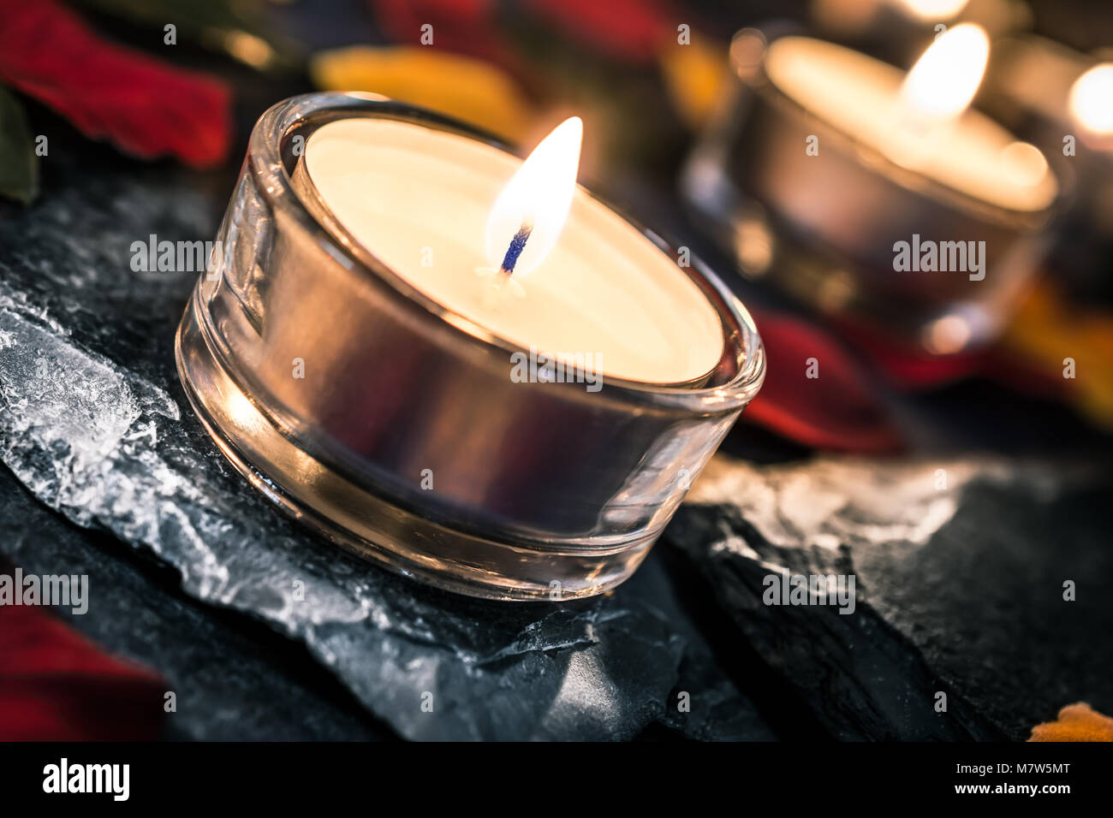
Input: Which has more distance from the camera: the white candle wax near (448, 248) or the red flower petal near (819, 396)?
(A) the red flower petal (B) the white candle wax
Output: (A) the red flower petal
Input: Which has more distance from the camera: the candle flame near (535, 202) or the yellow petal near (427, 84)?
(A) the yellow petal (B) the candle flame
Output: (A) the yellow petal
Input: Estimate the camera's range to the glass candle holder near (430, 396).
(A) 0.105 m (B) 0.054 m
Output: (A) 0.105 m
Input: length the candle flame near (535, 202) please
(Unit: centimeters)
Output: 1.3 cm.
